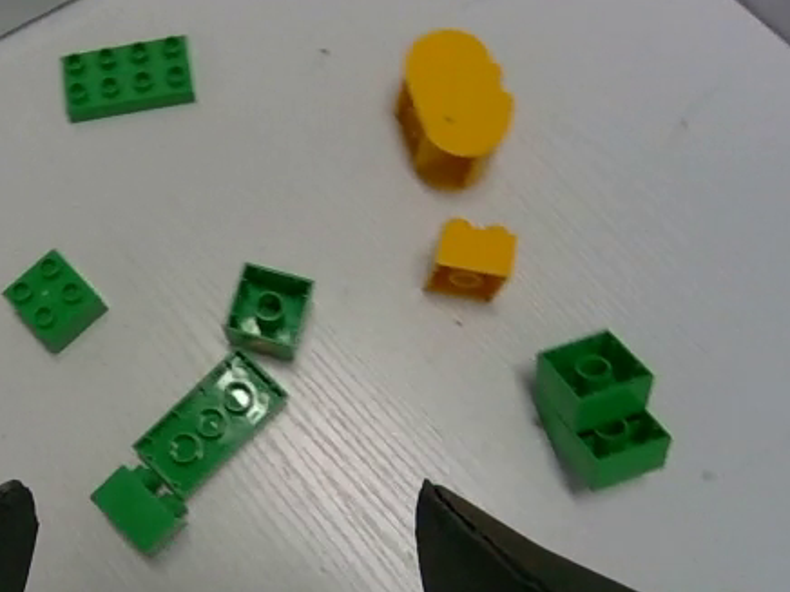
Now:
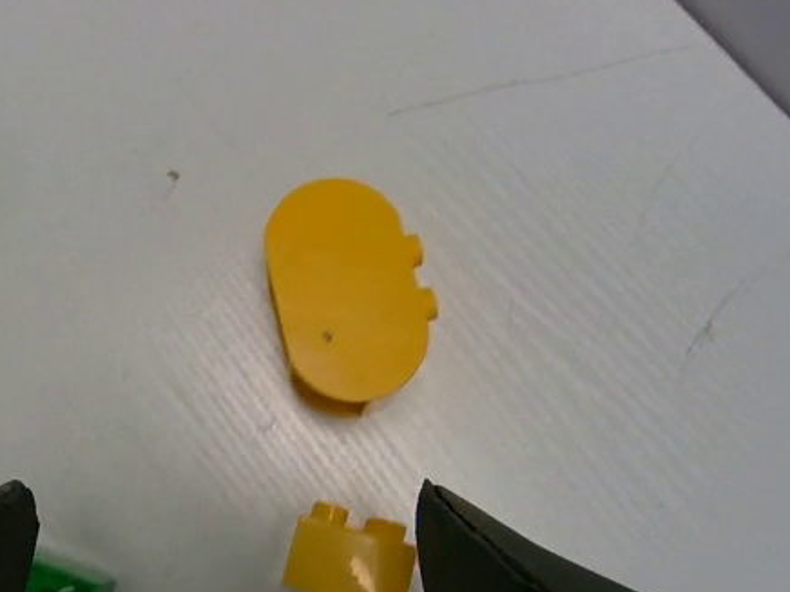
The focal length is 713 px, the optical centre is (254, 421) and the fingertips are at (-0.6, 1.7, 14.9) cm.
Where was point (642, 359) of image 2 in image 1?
[643, 143]
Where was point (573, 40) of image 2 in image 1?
out of view
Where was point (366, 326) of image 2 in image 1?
[471, 114]
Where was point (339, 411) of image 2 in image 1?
[450, 187]
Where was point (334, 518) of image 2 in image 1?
[464, 225]
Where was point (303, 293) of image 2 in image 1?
[430, 96]
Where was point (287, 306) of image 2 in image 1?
[420, 105]
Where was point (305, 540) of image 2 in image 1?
[448, 233]
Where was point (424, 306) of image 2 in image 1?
[506, 103]
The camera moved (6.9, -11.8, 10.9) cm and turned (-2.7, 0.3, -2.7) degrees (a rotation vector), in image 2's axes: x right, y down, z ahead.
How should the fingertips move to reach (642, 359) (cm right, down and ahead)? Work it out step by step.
Match in image 1: (643, 143)
Lens distortion: small
Corrected for the turn = (643, 143) rotated by (2.7, -0.3, 2.7) degrees = (659, 123)
Parallax in y = 123 - 359 = -236 px
Pixels from centre = 123 - 421 = -298 px
Depth = (focal length * move down - pixels from centre * move ahead) / parallax = (713 * (-11.8) - (-298) * 10.9) / (-236) = (-8413.4 - (-3248.2)) / (-236) = -5165.2 / (-236) = 21.9 cm
Right of the camera ~ 12.1 cm
Down from the camera ~ -1.9 cm
Offset = (right, down, depth) - fingertips = (12.1, -1.9, 21.9) - (-0.6, 1.7, 14.9) = (12.7, -3.6, 7.0) cm
Between the fingers? no
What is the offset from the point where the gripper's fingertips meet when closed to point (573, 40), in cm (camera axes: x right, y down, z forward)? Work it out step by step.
Match in image 1: out of view, so can't triangulate
Depth ~ 23.0 cm
Right of the camera ~ 10.5 cm
Down from the camera ~ -12.5 cm
Offset = (right, down, depth) - fingertips = (10.5, -12.5, 23.0) - (-0.6, 1.7, 14.9) = (11.1, -14.2, 8.1) cm
Between the fingers? no
